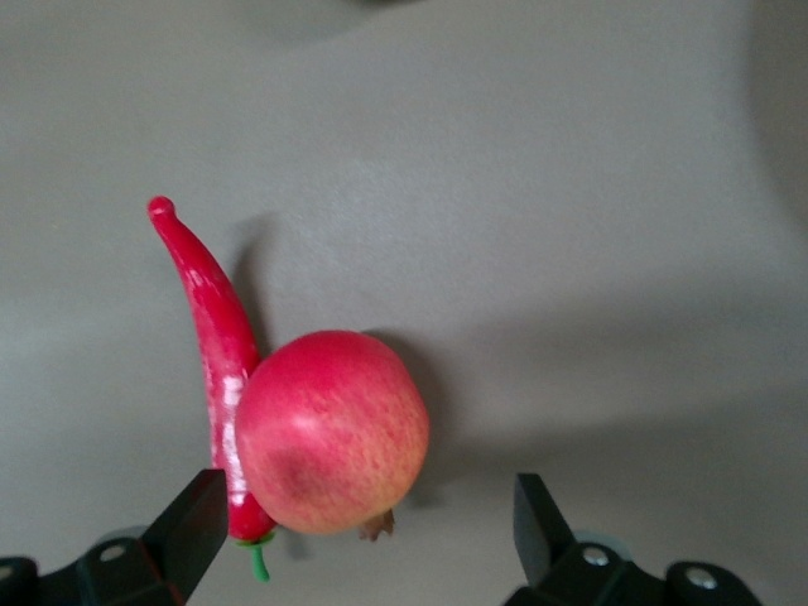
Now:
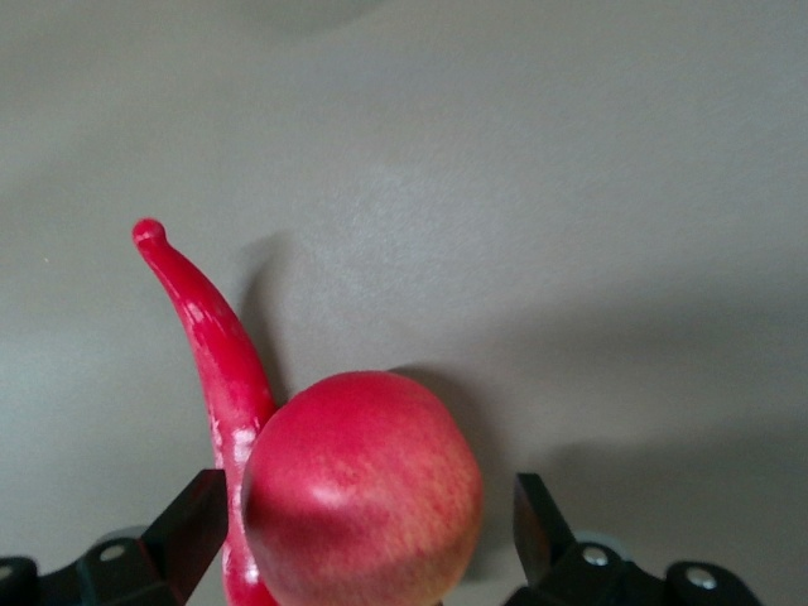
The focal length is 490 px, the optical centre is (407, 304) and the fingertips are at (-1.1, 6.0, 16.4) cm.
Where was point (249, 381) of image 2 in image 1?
[239, 337]
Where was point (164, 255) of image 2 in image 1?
[173, 228]
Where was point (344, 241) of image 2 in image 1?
[324, 223]
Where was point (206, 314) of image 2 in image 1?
[205, 280]
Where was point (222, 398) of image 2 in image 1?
[216, 350]
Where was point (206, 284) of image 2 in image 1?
[206, 254]
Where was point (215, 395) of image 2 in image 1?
[210, 348]
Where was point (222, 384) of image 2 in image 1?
[217, 339]
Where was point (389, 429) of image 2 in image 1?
[355, 372]
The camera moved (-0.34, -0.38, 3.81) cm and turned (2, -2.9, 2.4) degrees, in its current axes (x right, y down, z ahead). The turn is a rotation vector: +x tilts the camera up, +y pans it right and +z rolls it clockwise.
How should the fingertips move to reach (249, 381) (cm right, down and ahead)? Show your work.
Same point in image 1: (239, 337)
Lens distortion: small
Corrected for the turn = (239, 337) rotated by (-2, 2.9, -2.4) degrees = (268, 360)
Shift in y = 360 − 381 = -21 px
Pixels from centre = 360 − 304 = 56 px
Depth = (focal length × move down − pixels from centre × move ahead) ÷ shift = (490 × (-0.38) − 56 × 3.81) ÷ (-21) = (-186.2 − 213.36) ÷ (-21) = -399.56 ÷ (-21) = 19.0 cm
Right of the camera = (x − centre x) × depth ÷ focal length = (249 − 407) × 19.0 ÷ 490 = -6.1 cm
Down from the camera = (y − centre y) × depth ÷ focal length = (381 − 304) × 19.0 ÷ 490 = 3.0 cm
From the fingertips = (right, down, depth) − fingertips = (-6.1, 3.0, 19.0) − (-1.1, 6.0, 16.4) = (-5.0, -3.0, 2.6) cm
Between the fingers? no
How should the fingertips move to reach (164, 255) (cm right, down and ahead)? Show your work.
Same point in image 1: (173, 228)
Lens distortion: small
Corrected for the turn = (173, 228) rotated by (-2, 2.9, -2.4) degrees = (201, 256)
Shift in x = 201 − 164 = 37 px
Pixels from centre = 201 − 407 = -206 px
Depth = (focal length × move right − pixels from centre × move ahead) ÷ shift = (490 × (-0.34) − (-206) × 3.81) ÷ 37 = (-166.6 − (-784.86)) ÷ 37 = 618.26 ÷ 37 = 16.7 cm
Right of the camera = (x − centre x) × depth ÷ focal length = (164 − 407) × 16.7 ÷ 490 = -8.3 cm
Down from the camera = (y − centre y) × depth ÷ focal length = (255 − 304) × 16.7 ÷ 490 = -1.7 cm
From the fingertips = (right, down, depth) − fingertips = (-8.3, -1.7, 16.7) − (-1.1, 6.0, 16.4) = (-7.2, -7.7, 0.3) cm
Between the fingers? no
